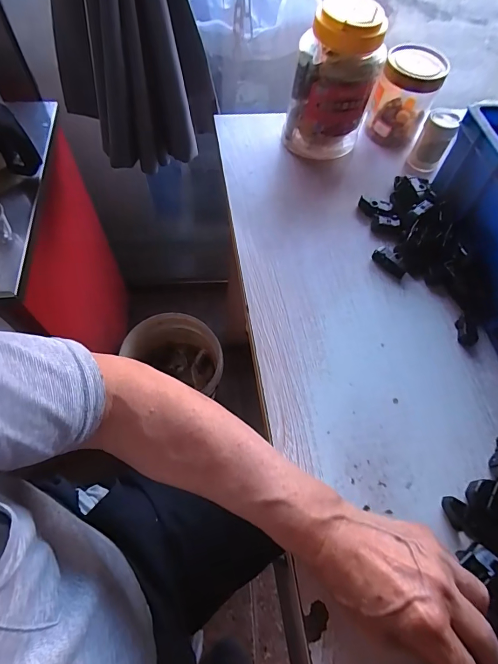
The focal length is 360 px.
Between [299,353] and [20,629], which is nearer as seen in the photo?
[20,629]

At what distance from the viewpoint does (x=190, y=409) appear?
1.016 ft

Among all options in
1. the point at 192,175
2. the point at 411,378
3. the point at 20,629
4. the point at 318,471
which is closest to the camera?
the point at 20,629

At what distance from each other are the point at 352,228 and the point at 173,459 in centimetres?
38.4

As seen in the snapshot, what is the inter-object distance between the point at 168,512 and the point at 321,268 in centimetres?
37.4

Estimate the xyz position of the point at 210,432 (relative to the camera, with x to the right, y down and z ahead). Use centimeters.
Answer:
(-3.3, 8.5, 30.6)

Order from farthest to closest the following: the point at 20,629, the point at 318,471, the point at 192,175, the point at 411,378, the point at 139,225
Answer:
the point at 139,225, the point at 192,175, the point at 411,378, the point at 318,471, the point at 20,629

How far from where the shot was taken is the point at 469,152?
0.435 m

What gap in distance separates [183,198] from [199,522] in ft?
3.224

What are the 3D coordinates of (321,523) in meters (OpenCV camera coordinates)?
(0.057, 0.151, 0.287)

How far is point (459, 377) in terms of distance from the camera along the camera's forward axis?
405 mm

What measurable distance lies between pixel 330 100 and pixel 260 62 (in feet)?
2.008

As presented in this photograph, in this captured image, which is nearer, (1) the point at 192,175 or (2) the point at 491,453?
(2) the point at 491,453

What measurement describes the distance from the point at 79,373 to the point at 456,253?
42.6cm

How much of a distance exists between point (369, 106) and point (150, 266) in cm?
108.7

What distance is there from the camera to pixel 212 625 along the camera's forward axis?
0.897 metres

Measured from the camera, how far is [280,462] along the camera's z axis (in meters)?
0.311

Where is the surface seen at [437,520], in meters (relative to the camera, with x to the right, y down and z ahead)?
(0.173, 0.173, 0.334)

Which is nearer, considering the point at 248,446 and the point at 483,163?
the point at 248,446

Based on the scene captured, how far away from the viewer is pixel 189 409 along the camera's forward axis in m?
0.310

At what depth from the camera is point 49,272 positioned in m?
0.842

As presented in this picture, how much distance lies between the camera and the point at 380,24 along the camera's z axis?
1.395 ft

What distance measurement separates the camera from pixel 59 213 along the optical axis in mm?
805
